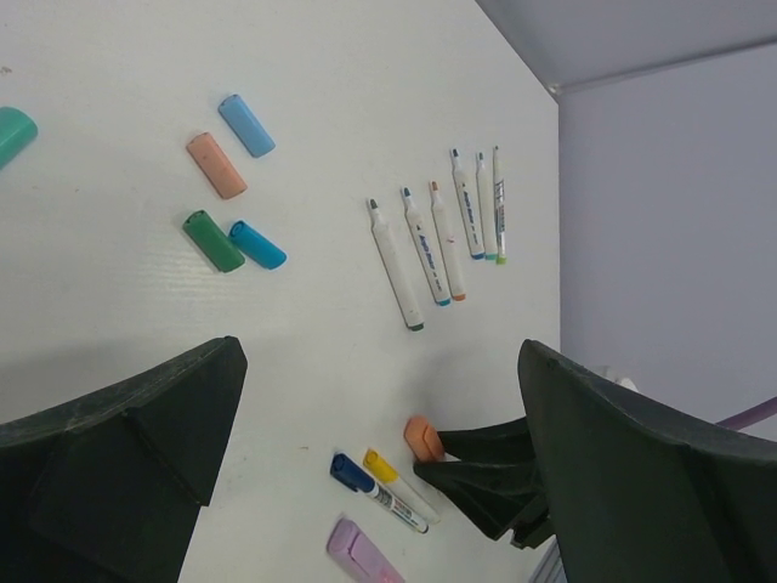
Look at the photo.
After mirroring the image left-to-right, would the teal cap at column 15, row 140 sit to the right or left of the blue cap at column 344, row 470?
right

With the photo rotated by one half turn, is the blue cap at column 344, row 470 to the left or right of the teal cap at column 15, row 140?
left

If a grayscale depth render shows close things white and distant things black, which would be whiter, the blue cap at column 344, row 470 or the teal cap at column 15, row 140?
the teal cap

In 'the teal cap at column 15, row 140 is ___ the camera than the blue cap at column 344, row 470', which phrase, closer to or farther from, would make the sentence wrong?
farther from

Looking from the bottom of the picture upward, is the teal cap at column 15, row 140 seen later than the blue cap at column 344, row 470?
yes

